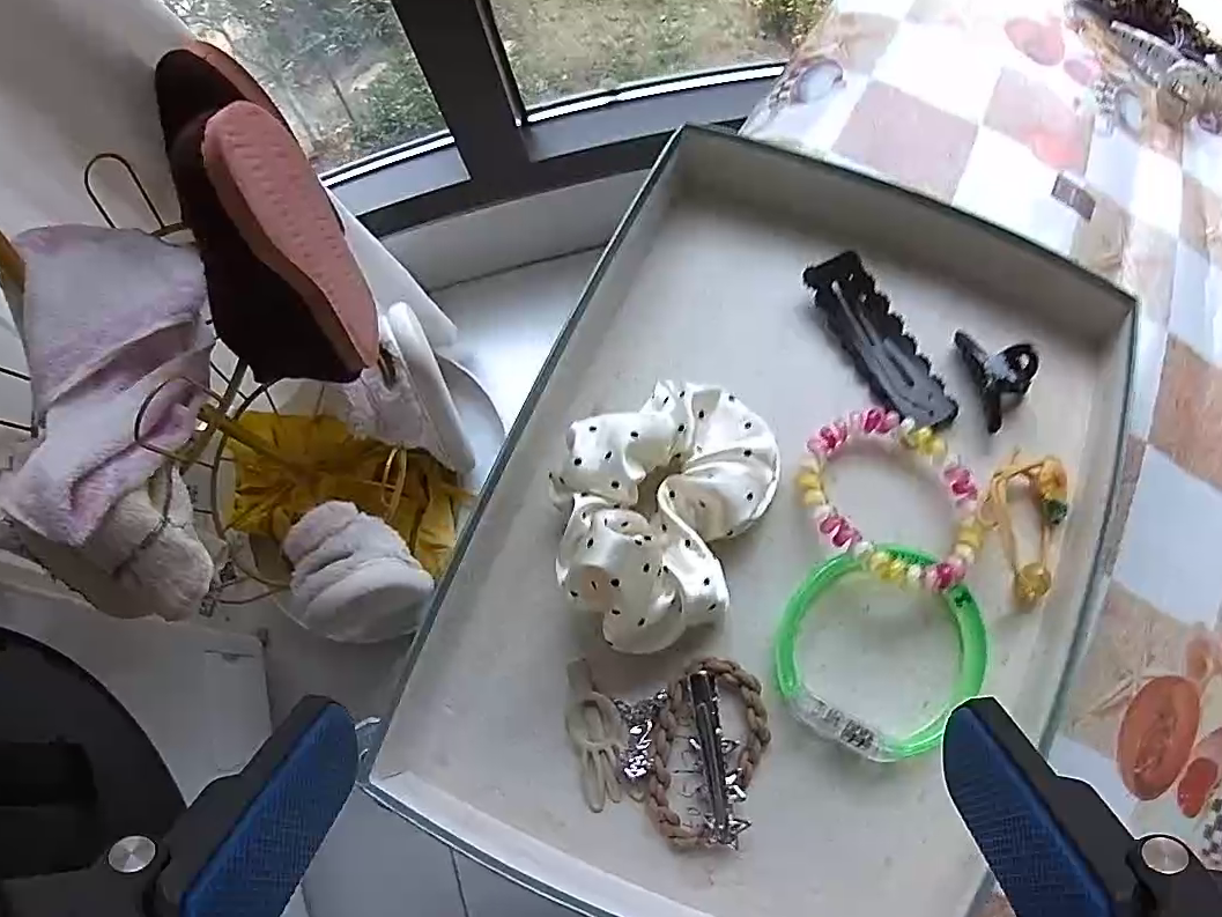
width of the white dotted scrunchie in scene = 6.1 cm.
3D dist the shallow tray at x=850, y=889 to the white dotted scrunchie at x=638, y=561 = 14.7 cm.
